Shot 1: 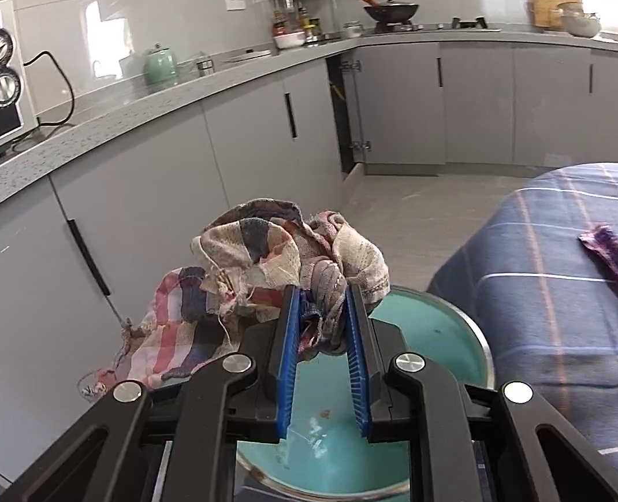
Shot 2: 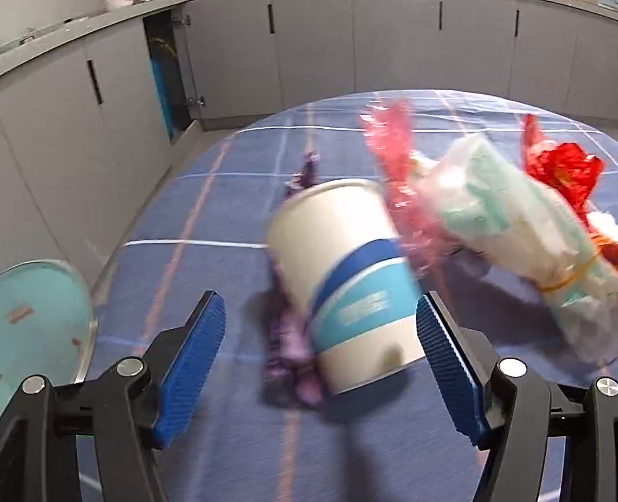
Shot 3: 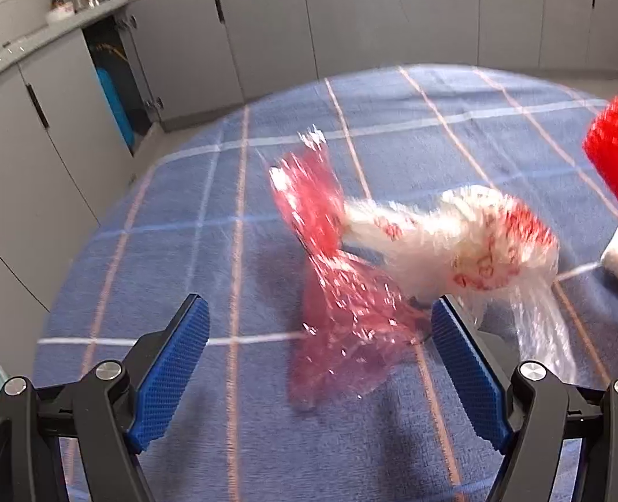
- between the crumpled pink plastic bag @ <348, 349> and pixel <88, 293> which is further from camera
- Pixel <88, 293>.
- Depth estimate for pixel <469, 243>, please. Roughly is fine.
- 14 centimetres.
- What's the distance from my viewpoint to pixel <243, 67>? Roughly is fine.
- 150 centimetres.
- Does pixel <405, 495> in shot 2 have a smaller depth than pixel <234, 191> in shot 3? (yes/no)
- Yes.
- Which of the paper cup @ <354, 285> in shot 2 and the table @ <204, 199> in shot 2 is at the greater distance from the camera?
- The table.
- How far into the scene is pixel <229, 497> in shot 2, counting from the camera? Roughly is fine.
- 13 centimetres.
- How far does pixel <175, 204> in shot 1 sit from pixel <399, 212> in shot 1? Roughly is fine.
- 117 centimetres.
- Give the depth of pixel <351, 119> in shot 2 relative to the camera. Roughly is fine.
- 40 centimetres.
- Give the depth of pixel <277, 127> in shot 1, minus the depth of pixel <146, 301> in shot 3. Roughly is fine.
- 83 centimetres.
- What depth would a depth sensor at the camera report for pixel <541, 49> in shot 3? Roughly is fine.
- 143 centimetres.
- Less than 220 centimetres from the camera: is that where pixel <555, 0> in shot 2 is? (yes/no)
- Yes.
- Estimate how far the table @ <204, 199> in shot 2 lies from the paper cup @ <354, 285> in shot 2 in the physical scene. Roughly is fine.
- 20 centimetres.
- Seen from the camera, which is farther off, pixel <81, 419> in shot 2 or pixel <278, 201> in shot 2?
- Pixel <278, 201> in shot 2.
